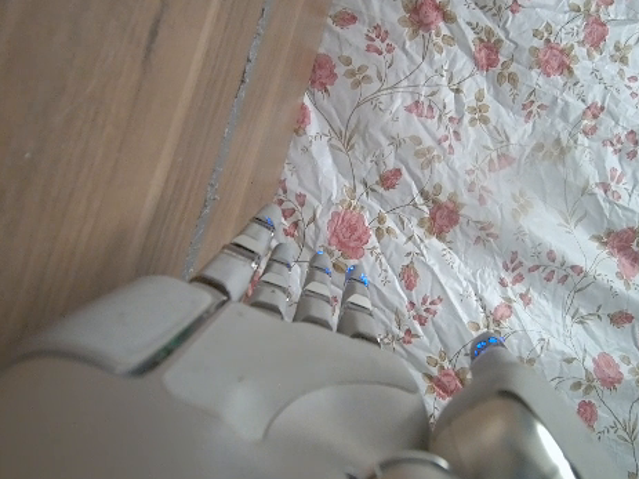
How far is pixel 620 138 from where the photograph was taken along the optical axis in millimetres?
509

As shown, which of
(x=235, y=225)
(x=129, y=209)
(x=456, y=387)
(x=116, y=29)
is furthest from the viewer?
(x=456, y=387)

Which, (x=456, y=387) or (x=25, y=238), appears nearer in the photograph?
(x=25, y=238)

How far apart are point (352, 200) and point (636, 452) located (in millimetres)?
690

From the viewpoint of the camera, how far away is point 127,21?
0.15 m

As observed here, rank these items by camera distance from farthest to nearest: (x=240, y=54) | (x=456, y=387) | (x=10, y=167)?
(x=456, y=387) → (x=240, y=54) → (x=10, y=167)

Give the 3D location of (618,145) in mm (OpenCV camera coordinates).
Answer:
(548, -159, 510)

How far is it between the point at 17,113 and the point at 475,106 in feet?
1.95

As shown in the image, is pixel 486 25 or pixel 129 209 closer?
pixel 129 209

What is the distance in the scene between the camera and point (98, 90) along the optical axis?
14.3cm

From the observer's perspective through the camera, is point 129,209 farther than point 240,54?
No

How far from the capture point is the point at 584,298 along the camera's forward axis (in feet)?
1.71

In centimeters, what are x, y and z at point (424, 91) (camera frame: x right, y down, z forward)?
(18.8, -24.1, 53.5)

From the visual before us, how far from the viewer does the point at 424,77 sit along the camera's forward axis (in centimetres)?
53.5

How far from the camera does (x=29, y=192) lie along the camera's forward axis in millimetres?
126

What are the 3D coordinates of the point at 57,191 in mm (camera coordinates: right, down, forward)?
(-104, -18, 137)

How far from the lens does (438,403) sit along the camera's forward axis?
51.7 centimetres

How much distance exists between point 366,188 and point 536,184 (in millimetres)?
315

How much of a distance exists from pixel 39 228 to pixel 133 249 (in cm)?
6.3

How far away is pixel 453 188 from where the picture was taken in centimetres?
52.8

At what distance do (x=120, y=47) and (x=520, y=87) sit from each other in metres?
0.61

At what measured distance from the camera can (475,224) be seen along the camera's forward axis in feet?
1.73

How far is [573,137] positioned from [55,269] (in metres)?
0.71
